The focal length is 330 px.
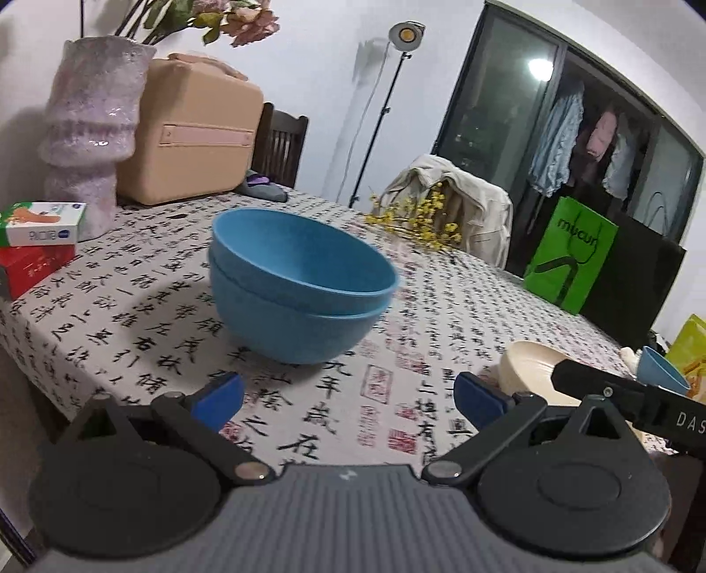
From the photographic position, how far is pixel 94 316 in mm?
217

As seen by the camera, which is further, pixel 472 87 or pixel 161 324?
pixel 472 87

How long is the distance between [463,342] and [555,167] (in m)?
2.746

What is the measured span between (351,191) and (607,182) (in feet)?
8.411

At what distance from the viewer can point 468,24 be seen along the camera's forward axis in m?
1.584

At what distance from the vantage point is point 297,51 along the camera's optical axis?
3.111 ft

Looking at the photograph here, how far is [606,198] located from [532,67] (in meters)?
1.759

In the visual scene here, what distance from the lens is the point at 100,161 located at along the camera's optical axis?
26.8 centimetres

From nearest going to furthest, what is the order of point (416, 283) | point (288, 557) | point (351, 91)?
point (288, 557) → point (416, 283) → point (351, 91)

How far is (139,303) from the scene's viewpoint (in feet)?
0.840

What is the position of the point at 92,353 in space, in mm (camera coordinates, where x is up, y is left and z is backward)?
(-44, 190, -185)

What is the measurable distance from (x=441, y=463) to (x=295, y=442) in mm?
156

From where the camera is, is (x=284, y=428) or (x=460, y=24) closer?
(x=284, y=428)

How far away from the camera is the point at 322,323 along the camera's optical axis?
203 millimetres

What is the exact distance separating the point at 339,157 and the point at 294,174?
73.3 cm

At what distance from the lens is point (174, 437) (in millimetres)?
71

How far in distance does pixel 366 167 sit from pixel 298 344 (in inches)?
73.81

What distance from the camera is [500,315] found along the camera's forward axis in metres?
0.537

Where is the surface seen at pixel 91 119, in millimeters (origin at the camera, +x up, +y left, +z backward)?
(184, 274, -230)

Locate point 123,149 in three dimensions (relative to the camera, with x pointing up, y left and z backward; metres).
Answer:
(0.169, 0.266, -0.292)

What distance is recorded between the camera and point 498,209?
4.473 ft

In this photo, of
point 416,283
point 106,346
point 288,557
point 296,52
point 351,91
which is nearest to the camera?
point 288,557

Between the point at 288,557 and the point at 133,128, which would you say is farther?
the point at 133,128
